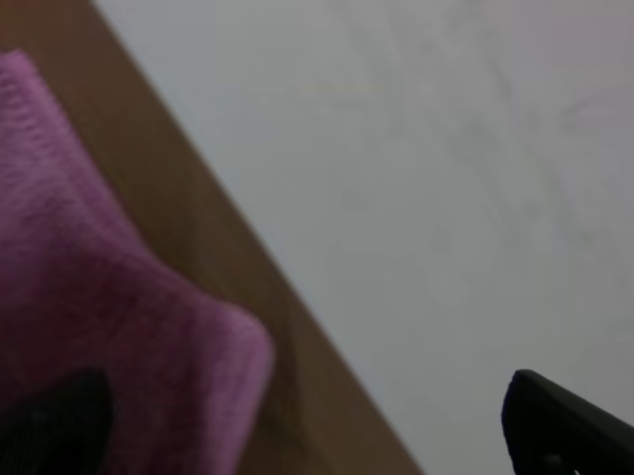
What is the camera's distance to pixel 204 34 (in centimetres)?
21.8

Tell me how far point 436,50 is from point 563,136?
7.9 cm

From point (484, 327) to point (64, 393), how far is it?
25.0 centimetres

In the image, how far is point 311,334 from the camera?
0.828ft

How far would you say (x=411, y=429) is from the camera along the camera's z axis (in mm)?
305

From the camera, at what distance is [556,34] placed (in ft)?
0.663

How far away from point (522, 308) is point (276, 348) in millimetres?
154

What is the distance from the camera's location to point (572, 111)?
0.215 m

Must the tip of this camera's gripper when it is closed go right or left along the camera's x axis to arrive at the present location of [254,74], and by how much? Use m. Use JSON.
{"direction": "left", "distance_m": 0.029}

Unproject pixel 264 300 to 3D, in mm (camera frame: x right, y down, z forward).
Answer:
(-28, 33, 228)

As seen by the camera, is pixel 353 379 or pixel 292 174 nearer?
pixel 292 174

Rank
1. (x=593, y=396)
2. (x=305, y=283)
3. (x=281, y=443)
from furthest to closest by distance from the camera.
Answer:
(x=593, y=396)
(x=305, y=283)
(x=281, y=443)

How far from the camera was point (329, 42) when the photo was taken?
0.709 feet

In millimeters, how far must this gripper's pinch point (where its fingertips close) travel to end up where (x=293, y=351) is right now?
141

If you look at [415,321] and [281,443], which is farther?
[415,321]

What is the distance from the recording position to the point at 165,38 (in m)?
0.218

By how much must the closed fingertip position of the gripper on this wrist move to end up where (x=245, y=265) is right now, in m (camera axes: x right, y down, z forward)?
(-0.034, -0.019, 0.130)

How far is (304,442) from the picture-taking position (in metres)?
0.215

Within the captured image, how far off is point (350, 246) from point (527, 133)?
0.113 m

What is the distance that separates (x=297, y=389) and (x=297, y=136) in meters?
0.137

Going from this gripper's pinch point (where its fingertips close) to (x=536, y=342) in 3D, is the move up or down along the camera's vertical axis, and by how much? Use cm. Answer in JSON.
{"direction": "down", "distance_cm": 3.3}

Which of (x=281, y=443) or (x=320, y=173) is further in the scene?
(x=320, y=173)

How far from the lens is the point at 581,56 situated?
0.205 metres

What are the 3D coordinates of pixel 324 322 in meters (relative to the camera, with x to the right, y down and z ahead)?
(0.004, 0.053, 0.268)

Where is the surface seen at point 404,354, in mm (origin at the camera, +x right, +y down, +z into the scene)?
(58, 78, 288)

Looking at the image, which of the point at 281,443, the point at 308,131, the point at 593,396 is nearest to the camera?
the point at 281,443

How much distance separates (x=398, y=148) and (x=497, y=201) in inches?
2.46
